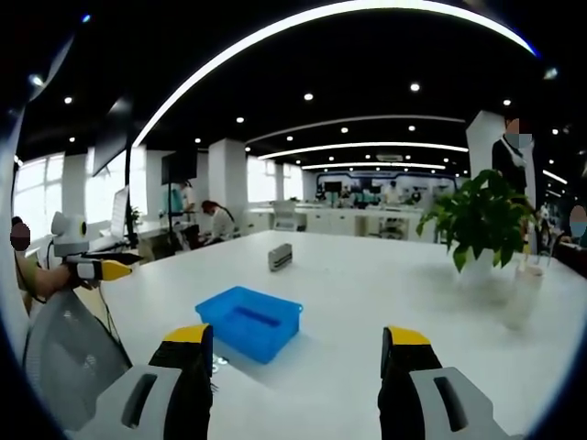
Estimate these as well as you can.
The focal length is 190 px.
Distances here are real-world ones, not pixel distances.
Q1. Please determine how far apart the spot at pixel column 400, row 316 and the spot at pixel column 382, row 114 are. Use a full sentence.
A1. Measured in 3D, the distance from the spot at pixel column 400, row 316 to the spot at pixel column 382, row 114 is 3848 mm.

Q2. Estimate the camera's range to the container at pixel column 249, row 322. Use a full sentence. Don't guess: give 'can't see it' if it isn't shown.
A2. The depth of the container at pixel column 249, row 322 is 346 mm.

